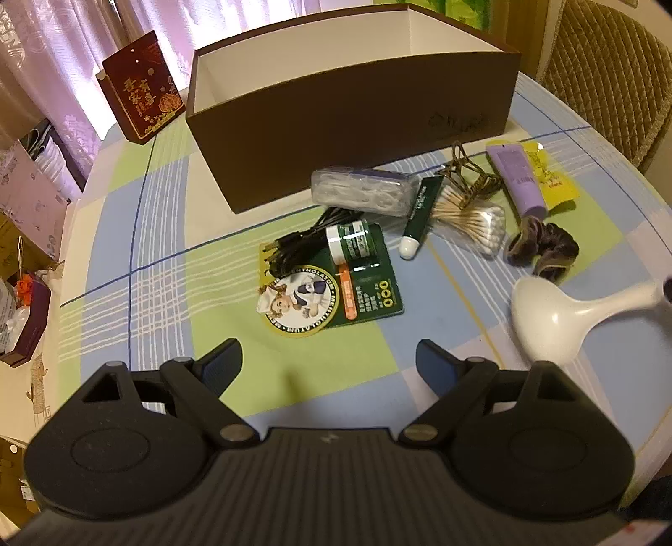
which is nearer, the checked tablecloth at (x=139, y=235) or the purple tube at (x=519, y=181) The purple tube.
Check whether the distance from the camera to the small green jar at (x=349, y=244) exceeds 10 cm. Yep.
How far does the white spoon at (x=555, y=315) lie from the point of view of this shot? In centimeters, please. 18.2 cm.
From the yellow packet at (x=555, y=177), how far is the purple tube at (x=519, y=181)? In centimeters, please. 6.4 cm.
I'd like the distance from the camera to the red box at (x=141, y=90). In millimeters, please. 369 mm.
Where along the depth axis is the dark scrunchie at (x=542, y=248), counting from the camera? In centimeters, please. 21.6 cm.
